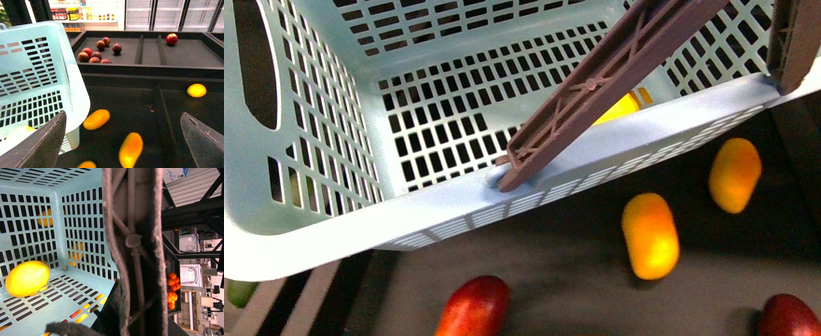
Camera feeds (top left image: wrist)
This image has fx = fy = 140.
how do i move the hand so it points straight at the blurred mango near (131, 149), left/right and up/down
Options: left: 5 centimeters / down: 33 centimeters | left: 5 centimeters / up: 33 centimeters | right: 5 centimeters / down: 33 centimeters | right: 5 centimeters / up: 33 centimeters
right: 5 centimeters / down: 33 centimeters
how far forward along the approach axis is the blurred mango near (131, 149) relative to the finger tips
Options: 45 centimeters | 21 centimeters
21 centimeters
